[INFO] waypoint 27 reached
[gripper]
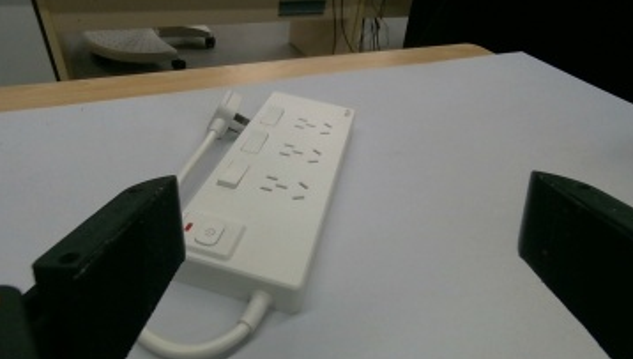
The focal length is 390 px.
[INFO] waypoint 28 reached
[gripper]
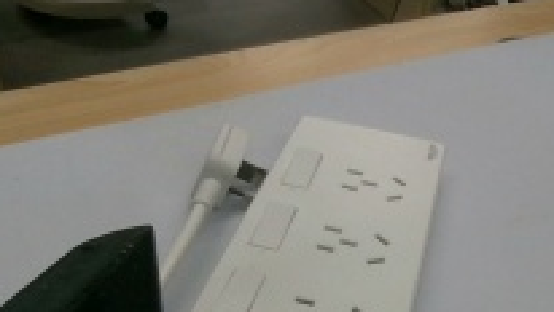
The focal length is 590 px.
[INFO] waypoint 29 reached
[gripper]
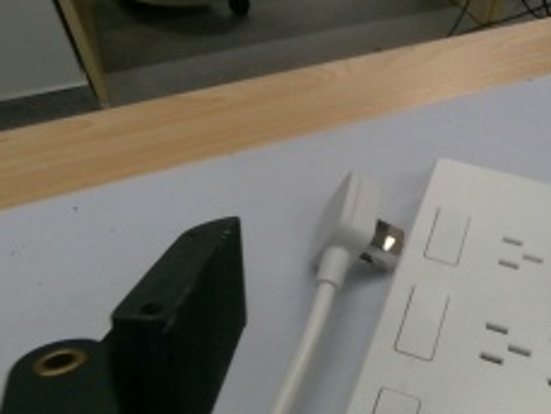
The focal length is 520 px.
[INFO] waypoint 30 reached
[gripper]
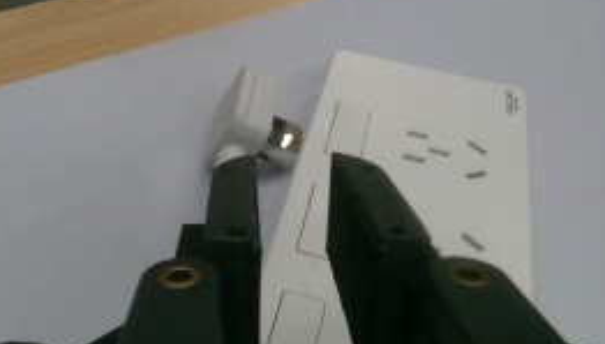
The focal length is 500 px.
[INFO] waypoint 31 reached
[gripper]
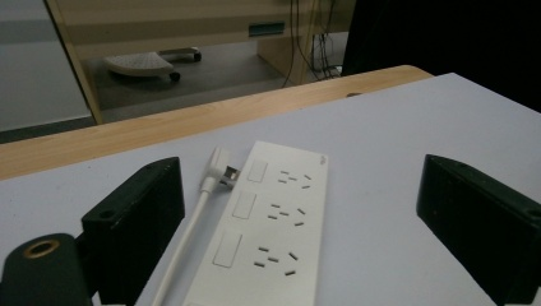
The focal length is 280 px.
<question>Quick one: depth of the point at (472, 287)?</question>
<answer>23.0 centimetres</answer>
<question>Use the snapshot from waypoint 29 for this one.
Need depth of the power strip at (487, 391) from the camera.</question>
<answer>16.6 centimetres</answer>
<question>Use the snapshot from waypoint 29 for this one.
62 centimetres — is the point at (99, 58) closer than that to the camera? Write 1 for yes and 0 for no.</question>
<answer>0</answer>
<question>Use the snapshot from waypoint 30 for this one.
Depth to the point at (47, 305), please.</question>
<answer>17.1 centimetres</answer>
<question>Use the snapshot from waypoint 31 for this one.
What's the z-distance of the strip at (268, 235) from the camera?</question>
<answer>22.4 centimetres</answer>
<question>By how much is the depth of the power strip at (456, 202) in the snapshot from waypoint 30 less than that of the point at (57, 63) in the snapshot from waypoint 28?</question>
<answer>146.0 centimetres</answer>
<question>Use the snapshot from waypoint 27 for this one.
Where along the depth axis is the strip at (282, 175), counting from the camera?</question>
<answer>28.1 centimetres</answer>
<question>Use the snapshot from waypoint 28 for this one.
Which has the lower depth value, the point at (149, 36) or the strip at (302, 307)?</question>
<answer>the strip at (302, 307)</answer>
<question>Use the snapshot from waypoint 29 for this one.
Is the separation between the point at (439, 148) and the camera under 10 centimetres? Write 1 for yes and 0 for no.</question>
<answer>0</answer>
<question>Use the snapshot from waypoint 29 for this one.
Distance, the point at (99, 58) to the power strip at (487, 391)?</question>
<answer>154.5 centimetres</answer>
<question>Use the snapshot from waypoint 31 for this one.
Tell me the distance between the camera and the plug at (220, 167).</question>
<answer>26.7 centimetres</answer>
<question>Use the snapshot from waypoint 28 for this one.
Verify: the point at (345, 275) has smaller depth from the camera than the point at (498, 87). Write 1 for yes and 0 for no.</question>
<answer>1</answer>
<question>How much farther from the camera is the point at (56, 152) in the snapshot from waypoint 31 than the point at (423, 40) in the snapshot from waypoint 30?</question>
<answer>5.2 centimetres</answer>
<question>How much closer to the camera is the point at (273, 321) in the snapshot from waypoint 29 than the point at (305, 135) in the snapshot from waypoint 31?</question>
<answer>15.0 centimetres</answer>
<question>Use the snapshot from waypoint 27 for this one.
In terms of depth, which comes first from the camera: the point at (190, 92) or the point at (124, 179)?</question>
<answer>the point at (124, 179)</answer>
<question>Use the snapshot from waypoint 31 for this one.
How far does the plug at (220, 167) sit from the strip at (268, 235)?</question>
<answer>8.3 centimetres</answer>
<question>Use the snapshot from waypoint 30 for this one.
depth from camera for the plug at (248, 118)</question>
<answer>19.1 centimetres</answer>
